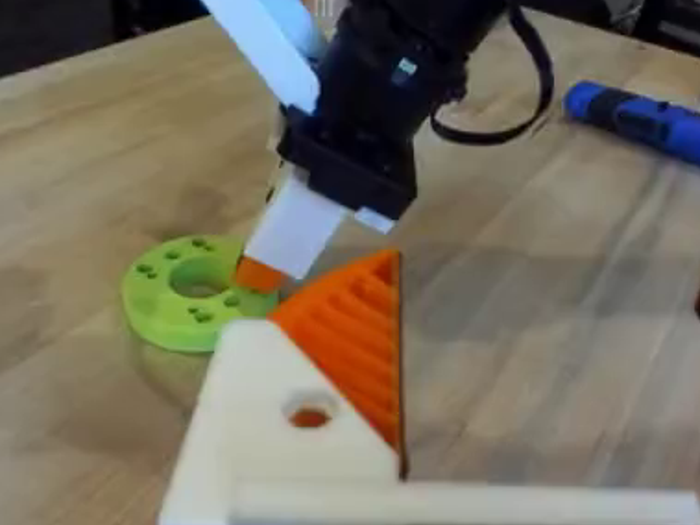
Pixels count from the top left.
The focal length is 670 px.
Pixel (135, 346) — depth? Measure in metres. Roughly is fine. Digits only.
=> 0.38
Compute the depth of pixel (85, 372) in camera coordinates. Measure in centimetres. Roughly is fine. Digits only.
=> 36
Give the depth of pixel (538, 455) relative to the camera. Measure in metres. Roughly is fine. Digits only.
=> 0.34
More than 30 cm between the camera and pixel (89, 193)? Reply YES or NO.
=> YES
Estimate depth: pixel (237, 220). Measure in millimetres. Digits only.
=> 481
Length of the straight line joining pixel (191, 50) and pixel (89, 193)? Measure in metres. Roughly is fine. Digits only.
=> 0.27
